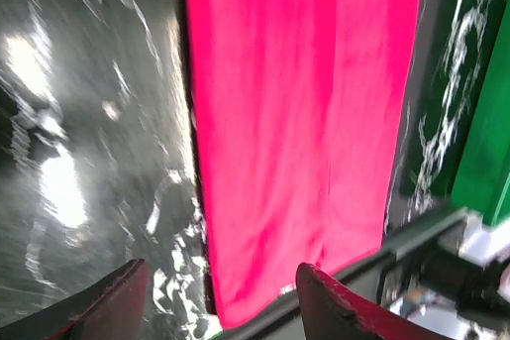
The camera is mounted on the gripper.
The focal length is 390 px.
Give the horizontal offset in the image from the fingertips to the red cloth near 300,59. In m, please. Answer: 0.052 meters to the right or so.
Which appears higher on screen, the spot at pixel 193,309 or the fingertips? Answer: In the image, the fingertips appear higher than the spot at pixel 193,309.
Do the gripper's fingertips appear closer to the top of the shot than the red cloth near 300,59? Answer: No.
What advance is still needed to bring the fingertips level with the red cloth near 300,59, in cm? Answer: It's 17.3 centimeters.
